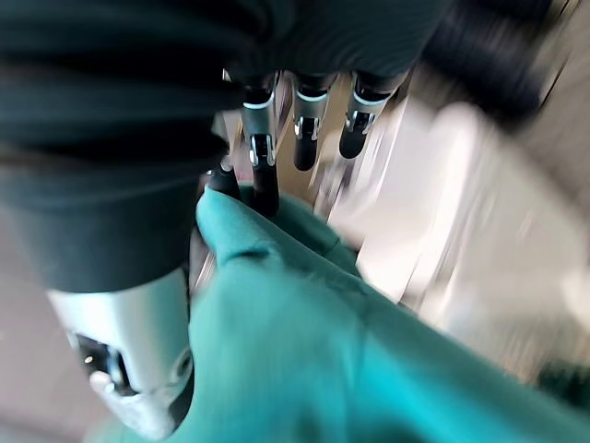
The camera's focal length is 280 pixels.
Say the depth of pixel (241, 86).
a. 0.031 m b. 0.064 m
b
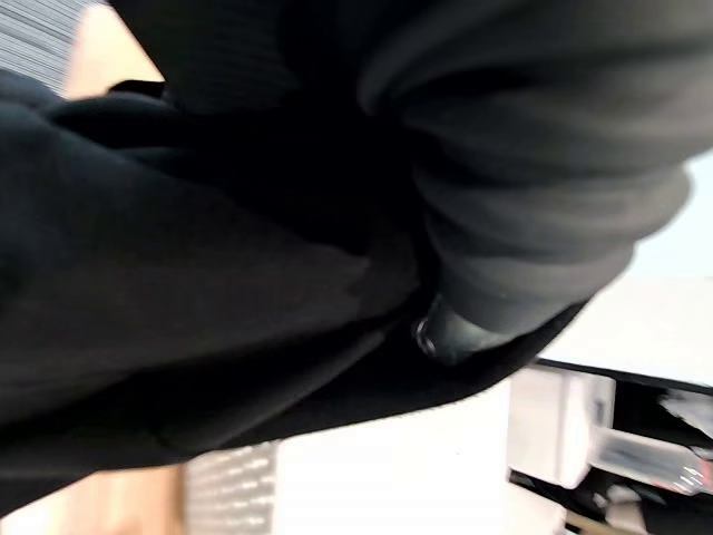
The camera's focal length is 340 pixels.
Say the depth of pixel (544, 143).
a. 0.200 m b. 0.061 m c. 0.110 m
b
